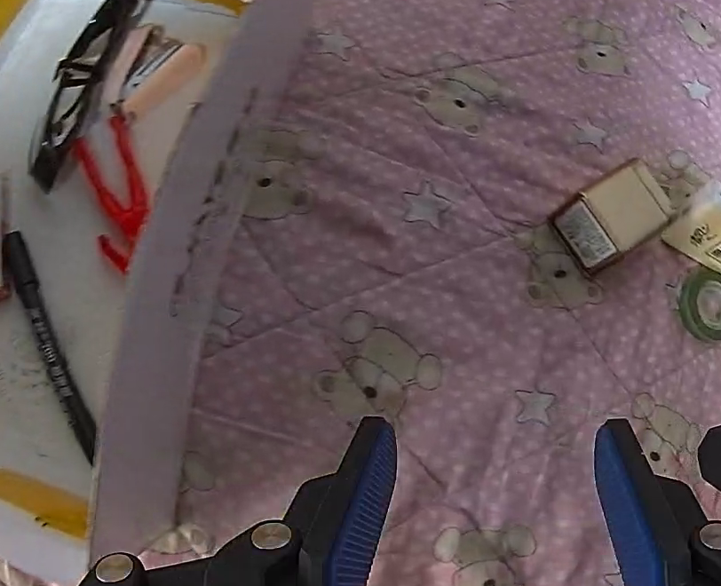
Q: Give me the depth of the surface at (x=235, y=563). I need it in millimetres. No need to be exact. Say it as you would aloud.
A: seventy-six millimetres
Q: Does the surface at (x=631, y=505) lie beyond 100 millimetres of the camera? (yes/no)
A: no
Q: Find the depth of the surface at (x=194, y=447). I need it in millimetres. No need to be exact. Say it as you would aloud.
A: two hundred sixty-one millimetres
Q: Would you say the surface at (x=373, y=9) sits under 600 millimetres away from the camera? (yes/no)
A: yes
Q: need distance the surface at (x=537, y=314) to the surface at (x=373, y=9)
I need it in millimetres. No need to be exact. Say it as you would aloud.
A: two hundred twenty-nine millimetres
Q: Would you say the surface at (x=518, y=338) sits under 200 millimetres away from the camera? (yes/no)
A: no
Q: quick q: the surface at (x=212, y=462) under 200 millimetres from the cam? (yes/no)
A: no
